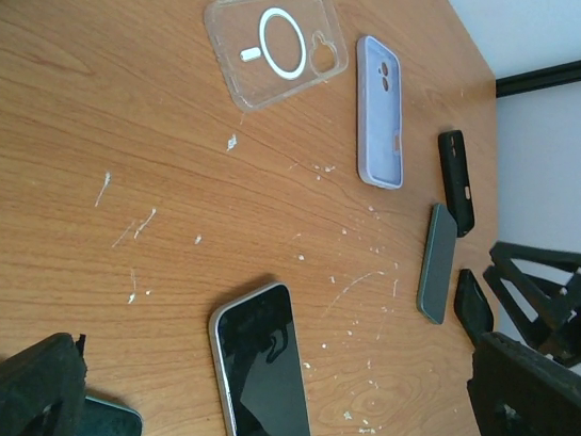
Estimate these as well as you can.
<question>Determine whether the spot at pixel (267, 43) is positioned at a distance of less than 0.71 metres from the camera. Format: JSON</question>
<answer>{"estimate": true}</answer>
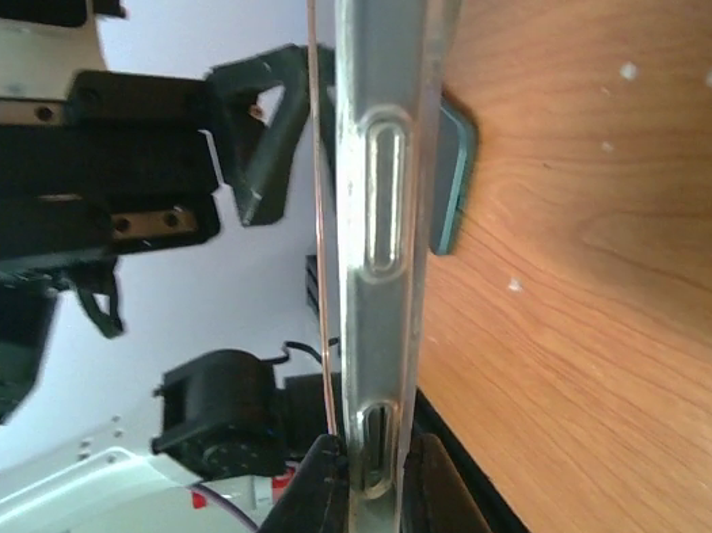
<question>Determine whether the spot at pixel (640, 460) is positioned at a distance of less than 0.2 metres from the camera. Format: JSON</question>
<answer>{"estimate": true}</answer>
